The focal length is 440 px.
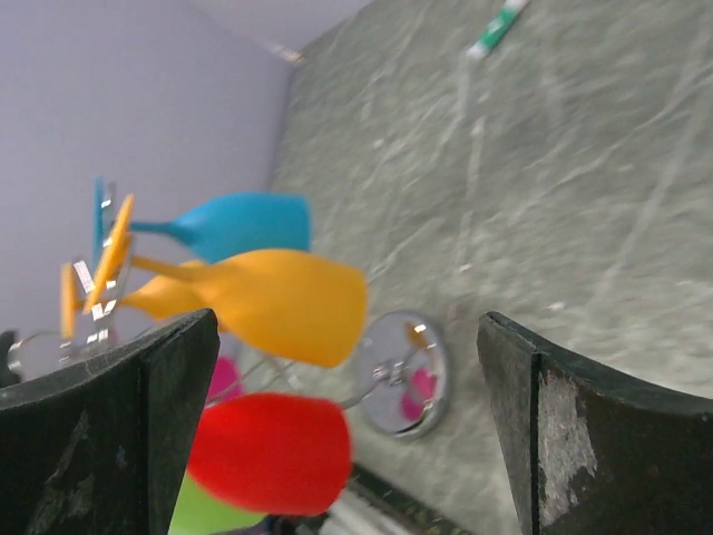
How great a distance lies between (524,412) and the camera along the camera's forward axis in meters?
0.107

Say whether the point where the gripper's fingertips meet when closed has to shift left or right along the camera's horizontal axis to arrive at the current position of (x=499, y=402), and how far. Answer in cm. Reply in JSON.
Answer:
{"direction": "right", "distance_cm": 4.2}

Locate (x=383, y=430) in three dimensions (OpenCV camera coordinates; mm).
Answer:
(21, 187, 492)

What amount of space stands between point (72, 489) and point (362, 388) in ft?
1.569

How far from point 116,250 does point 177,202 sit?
631 mm

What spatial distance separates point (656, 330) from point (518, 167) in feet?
0.667

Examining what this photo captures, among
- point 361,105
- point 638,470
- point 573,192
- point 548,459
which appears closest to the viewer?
point 638,470

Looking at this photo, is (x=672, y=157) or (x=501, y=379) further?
(x=672, y=157)

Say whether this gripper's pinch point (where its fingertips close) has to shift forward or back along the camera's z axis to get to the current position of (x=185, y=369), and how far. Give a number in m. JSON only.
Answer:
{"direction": "back", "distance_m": 0.029}

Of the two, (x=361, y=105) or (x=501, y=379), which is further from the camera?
(x=361, y=105)

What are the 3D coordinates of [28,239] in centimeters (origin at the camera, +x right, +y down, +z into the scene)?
(-52.3, -3.9, 67.3)

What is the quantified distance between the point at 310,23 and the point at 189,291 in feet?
2.115

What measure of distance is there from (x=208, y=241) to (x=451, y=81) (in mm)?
374

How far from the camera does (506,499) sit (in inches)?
15.44

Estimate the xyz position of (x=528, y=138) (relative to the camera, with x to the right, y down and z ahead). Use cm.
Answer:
(16.9, -13.0, 45.0)

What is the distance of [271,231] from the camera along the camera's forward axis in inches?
14.50

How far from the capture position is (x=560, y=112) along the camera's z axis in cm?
42.8

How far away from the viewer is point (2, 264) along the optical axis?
0.654 metres

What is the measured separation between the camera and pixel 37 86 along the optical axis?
2.219 feet

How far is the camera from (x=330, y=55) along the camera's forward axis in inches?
31.93

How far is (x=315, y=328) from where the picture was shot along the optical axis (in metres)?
0.298

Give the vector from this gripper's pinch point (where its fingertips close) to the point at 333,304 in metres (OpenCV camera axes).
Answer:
(-0.019, 0.011, 0.154)

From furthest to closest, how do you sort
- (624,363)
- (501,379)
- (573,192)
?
(573,192) → (624,363) → (501,379)

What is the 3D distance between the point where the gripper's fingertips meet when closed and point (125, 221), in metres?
0.160

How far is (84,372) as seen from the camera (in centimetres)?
8.8

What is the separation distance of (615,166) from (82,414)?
16.45 inches
